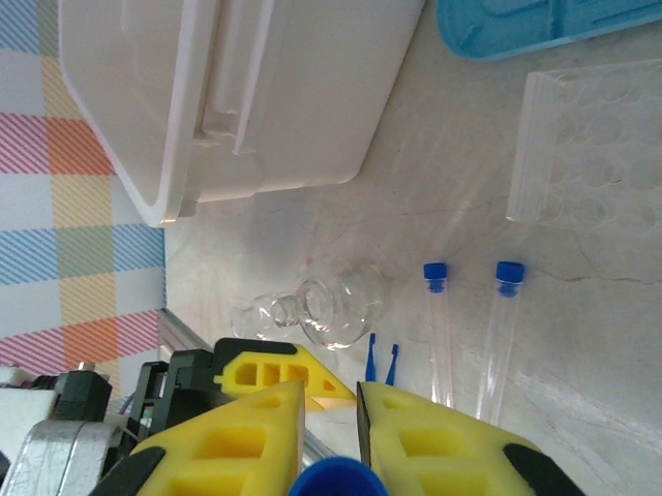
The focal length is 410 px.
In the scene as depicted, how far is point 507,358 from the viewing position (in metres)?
0.262

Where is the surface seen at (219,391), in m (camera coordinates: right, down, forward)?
(-0.049, 0.065, 0.185)

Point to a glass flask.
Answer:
(343, 303)

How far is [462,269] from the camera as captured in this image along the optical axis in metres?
0.280

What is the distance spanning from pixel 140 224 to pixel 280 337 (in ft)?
1.463

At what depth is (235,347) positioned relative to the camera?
195 mm

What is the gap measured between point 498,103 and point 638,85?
0.071 metres

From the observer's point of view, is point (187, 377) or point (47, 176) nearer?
point (187, 377)

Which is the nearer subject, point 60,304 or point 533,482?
point 533,482

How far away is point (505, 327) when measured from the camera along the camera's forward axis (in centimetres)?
26.1

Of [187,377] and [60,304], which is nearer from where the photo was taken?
[187,377]

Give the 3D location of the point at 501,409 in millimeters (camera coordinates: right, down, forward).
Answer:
(116, 107, 268)

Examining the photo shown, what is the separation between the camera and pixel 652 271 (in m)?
0.200

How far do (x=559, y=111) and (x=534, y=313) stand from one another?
0.118 metres

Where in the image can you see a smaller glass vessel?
(261, 315)

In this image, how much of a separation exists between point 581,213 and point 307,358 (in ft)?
0.547

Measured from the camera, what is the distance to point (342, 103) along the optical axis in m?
0.277

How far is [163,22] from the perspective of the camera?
17.13 inches

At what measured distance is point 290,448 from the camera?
0.208 ft
